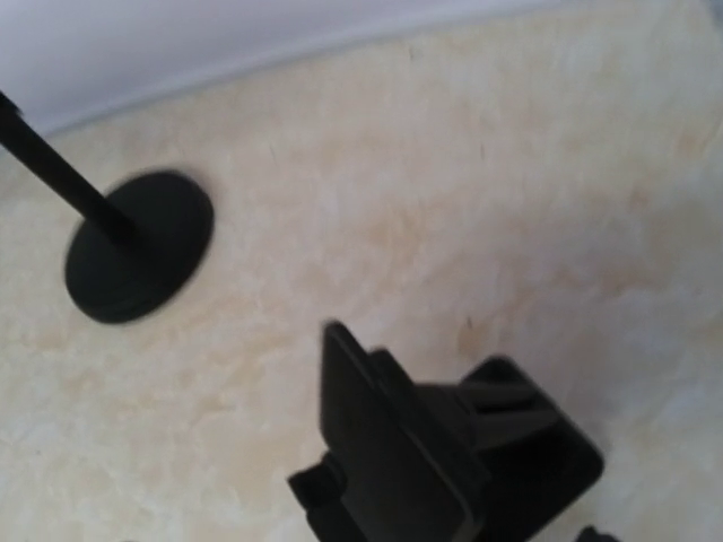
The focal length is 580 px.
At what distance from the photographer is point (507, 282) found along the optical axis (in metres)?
0.275

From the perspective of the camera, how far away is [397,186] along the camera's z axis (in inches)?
12.90

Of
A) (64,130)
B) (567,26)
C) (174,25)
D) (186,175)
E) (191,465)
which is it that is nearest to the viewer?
(191,465)

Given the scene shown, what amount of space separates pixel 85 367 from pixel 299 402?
0.151m

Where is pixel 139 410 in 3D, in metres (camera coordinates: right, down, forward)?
(-0.121, 0.078, 0.306)

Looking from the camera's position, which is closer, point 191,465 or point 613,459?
point 613,459

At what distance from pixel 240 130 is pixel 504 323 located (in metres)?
0.237

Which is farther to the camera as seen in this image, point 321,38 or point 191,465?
point 321,38

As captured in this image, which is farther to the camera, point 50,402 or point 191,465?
point 50,402

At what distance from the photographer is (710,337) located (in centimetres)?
23.0

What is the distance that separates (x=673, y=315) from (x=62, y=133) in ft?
1.635

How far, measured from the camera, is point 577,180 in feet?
0.958

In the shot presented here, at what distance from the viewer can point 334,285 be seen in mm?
307

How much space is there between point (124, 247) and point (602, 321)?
11.06 inches

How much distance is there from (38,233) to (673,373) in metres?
0.438

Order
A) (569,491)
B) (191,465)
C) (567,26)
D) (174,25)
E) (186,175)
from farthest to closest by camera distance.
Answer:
(174,25) > (186,175) > (567,26) > (191,465) > (569,491)

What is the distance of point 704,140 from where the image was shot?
27.9 cm

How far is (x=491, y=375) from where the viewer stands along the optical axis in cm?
24.1

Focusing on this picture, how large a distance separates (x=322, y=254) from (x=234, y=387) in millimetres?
87

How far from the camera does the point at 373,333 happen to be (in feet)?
0.936

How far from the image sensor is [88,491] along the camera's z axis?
0.950 ft

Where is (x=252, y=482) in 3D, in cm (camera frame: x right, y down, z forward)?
(-5.0, 10.1, 26.5)

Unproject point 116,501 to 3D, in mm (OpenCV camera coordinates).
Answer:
(-127, 123, 282)
